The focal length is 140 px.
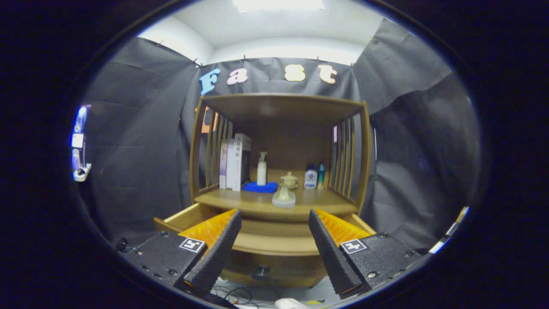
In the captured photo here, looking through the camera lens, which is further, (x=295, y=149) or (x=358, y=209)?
(x=295, y=149)

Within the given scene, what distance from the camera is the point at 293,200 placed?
41.5cm

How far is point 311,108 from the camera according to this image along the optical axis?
0.459 meters

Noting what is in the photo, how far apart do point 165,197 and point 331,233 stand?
1.256 metres

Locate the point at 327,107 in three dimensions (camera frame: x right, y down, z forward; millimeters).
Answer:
(172, -195, 437)

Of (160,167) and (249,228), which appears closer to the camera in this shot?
(249,228)

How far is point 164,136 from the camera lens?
2.712 feet

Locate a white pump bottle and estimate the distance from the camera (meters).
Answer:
(261,168), 0.675 meters

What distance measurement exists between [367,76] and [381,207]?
1197mm

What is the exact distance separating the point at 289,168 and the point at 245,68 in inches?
49.14

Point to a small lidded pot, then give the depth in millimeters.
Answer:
(290, 180), 630 millimeters

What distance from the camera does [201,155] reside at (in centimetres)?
105.0

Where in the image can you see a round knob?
(262, 270)

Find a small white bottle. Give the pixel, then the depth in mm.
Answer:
(310, 177), 670 mm

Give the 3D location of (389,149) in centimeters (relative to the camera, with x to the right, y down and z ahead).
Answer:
(80.5, -5.7, 75.4)

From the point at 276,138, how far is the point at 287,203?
426mm

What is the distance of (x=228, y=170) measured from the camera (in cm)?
56.6

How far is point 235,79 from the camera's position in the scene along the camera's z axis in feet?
3.660

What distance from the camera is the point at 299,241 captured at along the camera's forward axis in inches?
13.57

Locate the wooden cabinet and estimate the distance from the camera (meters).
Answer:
(364, 150), 0.364 meters

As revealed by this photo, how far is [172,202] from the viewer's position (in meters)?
0.875

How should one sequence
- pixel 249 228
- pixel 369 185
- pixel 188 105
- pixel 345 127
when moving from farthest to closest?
pixel 188 105 → pixel 369 185 → pixel 345 127 → pixel 249 228

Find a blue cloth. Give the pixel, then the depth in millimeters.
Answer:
(266, 188), 574 millimeters
